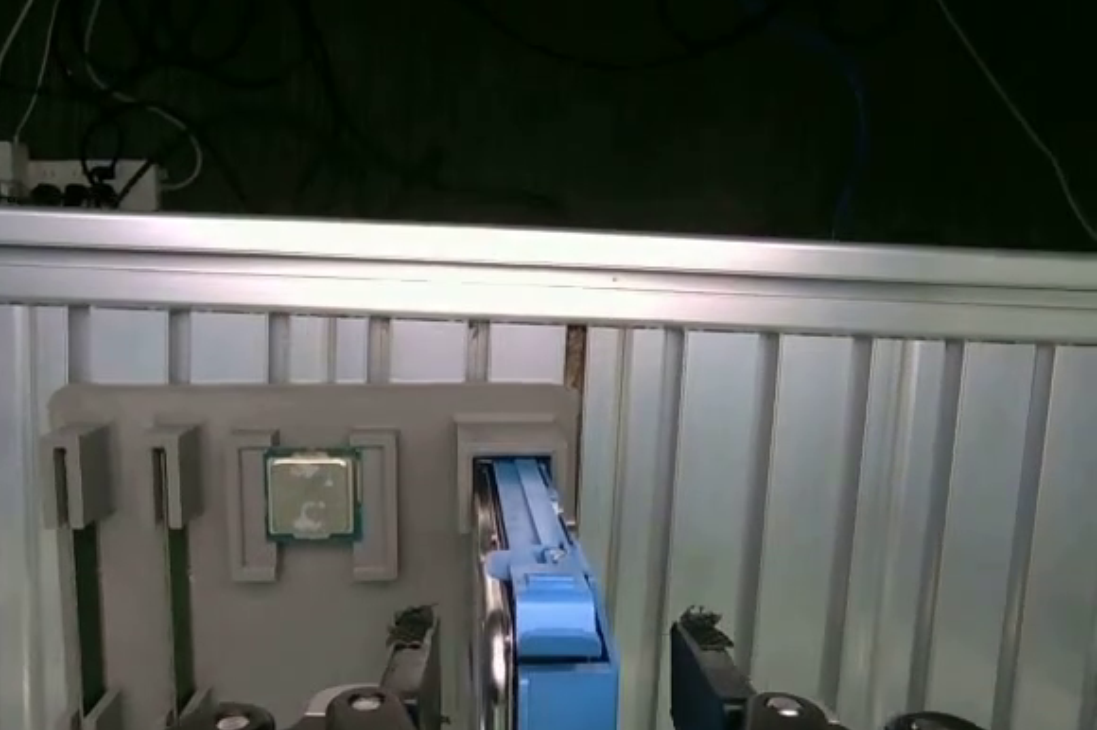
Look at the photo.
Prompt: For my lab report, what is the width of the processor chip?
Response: about 3.3 cm

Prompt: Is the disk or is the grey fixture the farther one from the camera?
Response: the grey fixture

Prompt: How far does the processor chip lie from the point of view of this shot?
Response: about 28.7 cm

